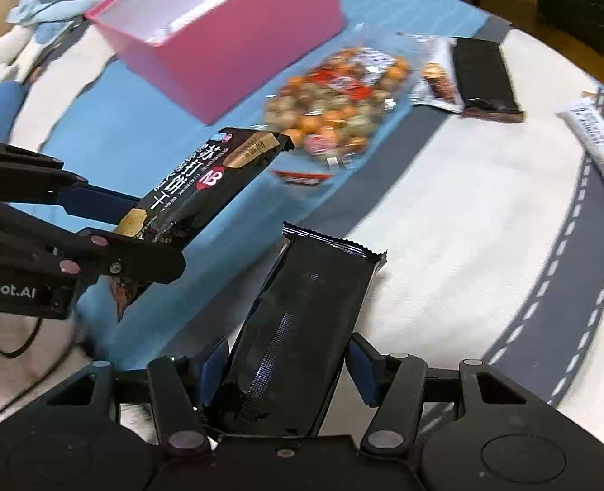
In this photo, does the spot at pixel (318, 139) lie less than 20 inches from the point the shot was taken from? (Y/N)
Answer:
Y
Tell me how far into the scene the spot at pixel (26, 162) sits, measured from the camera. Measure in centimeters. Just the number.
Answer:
13.8
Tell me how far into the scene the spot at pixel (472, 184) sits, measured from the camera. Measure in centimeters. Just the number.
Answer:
22.6
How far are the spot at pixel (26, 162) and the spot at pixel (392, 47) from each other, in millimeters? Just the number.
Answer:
315
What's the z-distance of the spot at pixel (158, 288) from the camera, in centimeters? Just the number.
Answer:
25.4
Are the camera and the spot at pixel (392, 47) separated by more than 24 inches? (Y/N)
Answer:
N
